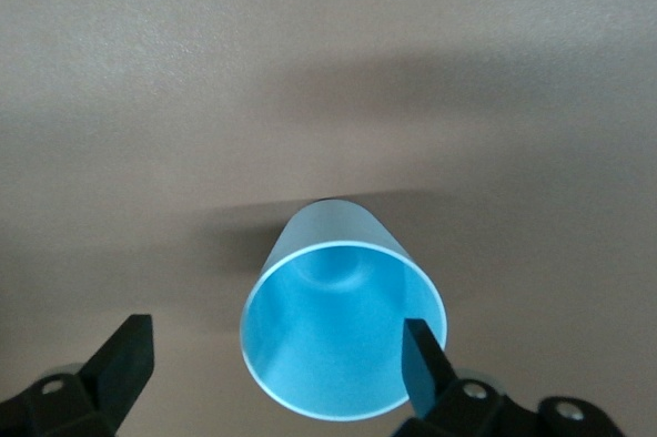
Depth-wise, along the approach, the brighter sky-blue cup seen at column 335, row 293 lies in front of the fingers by 79 millimeters.
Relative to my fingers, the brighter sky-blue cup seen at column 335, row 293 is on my right.
